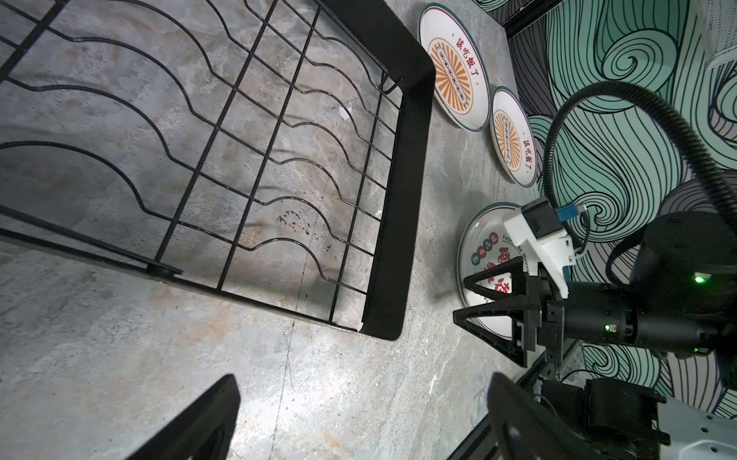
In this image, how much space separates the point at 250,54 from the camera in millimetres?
219

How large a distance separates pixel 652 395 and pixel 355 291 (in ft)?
1.434

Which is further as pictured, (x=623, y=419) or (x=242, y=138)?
(x=623, y=419)

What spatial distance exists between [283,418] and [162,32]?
0.284 metres

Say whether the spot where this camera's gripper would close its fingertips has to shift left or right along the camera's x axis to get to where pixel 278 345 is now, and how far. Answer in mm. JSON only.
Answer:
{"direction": "left", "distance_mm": 68}

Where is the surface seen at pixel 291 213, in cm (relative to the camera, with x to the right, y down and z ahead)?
(-6.3, -1.9, 22.7)

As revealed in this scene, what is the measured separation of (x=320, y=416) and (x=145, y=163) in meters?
0.225

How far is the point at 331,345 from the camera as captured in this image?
0.238 m

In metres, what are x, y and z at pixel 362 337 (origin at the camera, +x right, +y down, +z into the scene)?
(-0.001, 0.096, 0.261)

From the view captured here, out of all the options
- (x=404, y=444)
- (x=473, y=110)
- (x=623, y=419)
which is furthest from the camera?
(x=473, y=110)

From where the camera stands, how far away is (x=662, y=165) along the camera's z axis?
52.4cm

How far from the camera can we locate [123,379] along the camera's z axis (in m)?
0.154

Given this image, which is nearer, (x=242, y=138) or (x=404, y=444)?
(x=242, y=138)

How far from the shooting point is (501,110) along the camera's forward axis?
0.544 meters

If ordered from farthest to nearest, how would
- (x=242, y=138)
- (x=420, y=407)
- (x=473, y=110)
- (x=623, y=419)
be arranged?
(x=473, y=110) → (x=623, y=419) → (x=420, y=407) → (x=242, y=138)

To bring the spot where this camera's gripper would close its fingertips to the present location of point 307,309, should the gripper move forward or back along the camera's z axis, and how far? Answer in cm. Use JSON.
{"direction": "forward", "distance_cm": 13.4}

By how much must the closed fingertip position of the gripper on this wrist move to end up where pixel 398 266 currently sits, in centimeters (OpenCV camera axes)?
(3.0, -2.6, 12.4)

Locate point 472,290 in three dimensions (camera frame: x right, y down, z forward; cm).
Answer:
(15.1, 7.1, 35.9)

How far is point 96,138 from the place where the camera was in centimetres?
15.9

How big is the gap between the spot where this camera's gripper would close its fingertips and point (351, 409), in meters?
0.180

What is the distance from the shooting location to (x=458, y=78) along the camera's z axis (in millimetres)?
453

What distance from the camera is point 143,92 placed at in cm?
17.5

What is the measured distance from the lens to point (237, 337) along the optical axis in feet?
0.634

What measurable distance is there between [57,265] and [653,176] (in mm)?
877

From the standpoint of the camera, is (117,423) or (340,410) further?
(340,410)

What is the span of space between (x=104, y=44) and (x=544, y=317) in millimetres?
399

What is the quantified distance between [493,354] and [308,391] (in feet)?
1.031
